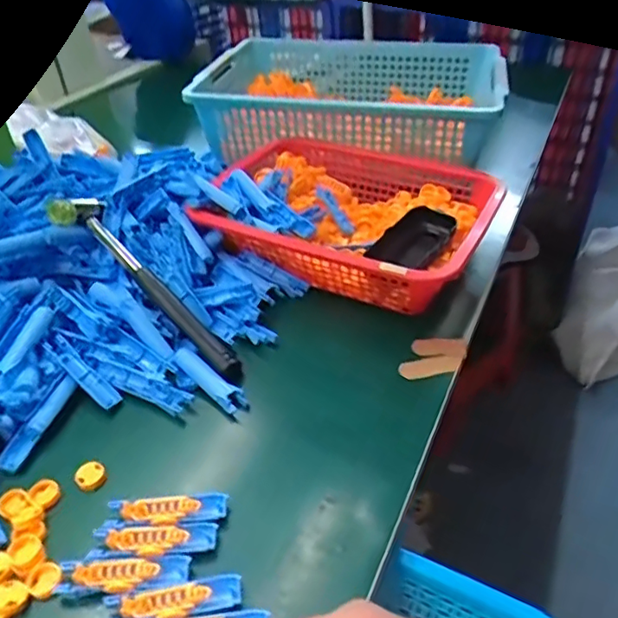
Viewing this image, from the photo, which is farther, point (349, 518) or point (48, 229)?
point (48, 229)

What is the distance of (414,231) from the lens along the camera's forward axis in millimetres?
570

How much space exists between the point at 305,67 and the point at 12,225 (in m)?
0.476

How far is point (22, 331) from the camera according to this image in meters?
0.446

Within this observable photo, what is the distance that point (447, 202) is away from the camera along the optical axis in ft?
1.909

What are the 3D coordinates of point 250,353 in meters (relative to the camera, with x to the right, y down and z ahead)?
(-0.051, 0.039, 0.494)

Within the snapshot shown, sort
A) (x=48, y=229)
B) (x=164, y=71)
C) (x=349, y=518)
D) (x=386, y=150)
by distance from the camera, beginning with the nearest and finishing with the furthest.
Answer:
(x=349, y=518) < (x=48, y=229) < (x=386, y=150) < (x=164, y=71)

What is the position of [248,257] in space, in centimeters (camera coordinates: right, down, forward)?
(-5.9, -5.1, 55.8)

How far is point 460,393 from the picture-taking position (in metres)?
1.475

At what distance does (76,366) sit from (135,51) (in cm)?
102.5

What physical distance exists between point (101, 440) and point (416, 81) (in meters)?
0.597

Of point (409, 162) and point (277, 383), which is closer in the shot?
point (277, 383)

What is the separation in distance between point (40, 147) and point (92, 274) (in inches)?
6.73

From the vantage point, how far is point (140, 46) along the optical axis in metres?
1.237

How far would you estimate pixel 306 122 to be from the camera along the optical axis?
0.656 metres

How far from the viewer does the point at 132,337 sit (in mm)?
478

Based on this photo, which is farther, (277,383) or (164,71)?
(164,71)

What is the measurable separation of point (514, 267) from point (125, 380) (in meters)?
0.977

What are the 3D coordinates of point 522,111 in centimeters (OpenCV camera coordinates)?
(32.9, -30.5, 86.9)

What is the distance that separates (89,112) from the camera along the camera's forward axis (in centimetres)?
113.1

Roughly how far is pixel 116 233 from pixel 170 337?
12.2cm

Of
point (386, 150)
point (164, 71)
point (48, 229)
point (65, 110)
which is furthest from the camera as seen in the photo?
point (164, 71)

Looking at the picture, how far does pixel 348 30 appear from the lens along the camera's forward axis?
1.076 m
